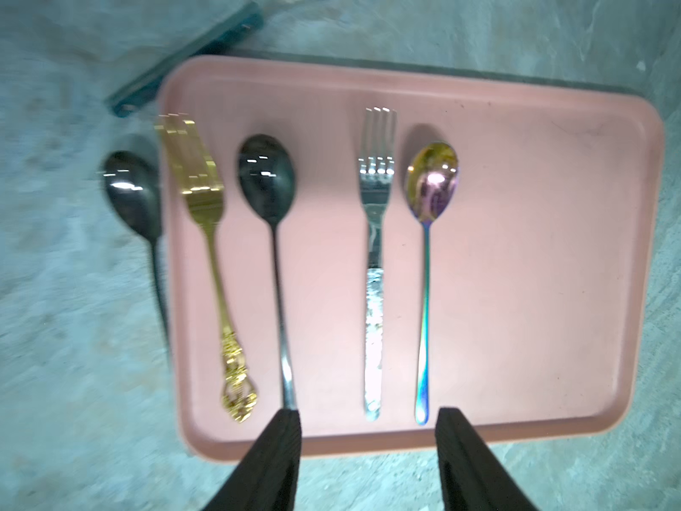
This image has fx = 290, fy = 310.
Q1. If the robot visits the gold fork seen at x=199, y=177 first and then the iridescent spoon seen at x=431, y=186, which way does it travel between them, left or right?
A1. right

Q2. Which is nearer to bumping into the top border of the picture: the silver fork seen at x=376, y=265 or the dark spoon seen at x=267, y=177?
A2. the dark spoon

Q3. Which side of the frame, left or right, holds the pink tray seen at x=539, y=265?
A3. right

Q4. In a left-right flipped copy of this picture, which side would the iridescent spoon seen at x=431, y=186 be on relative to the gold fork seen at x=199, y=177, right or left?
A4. left

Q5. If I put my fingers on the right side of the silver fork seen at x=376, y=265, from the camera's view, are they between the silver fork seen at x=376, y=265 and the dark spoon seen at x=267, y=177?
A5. no

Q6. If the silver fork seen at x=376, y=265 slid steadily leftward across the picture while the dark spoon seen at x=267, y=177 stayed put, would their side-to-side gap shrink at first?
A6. yes

